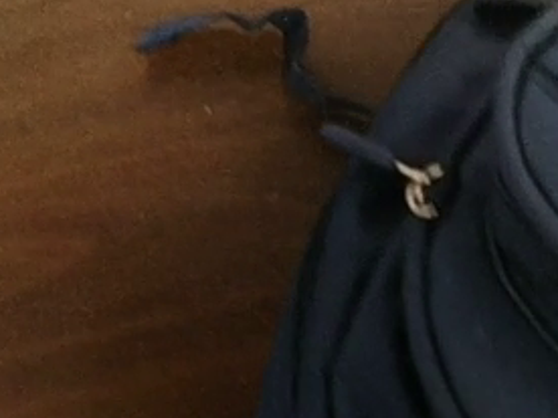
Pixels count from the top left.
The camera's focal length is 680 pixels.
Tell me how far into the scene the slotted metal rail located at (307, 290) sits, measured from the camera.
I don't see the slotted metal rail anywhere in the frame.
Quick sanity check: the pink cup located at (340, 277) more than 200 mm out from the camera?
This photo doesn't show any pink cup.
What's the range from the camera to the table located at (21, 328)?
Estimated at 263 mm.
